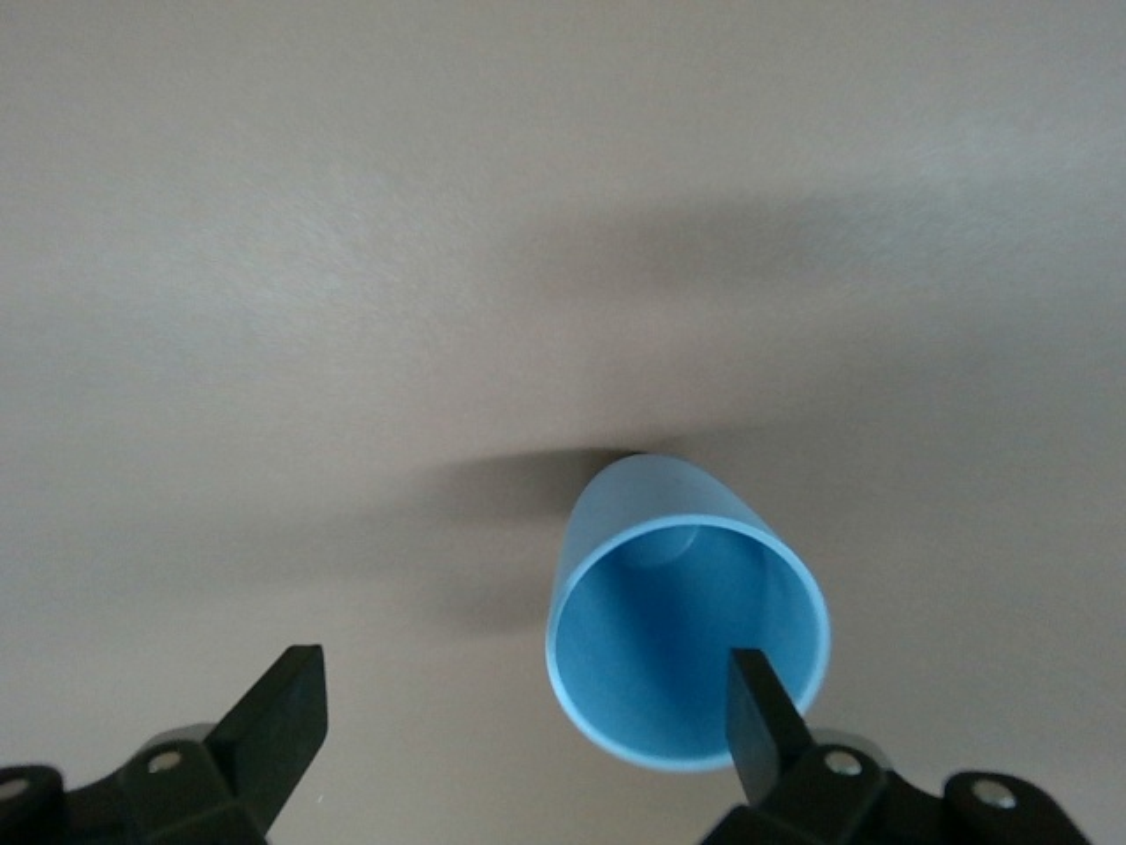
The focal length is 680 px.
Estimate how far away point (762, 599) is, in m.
0.228
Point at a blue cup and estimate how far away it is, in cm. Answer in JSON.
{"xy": [674, 576], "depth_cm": 27.6}
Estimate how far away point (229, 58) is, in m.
0.237
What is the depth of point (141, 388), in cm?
26.3
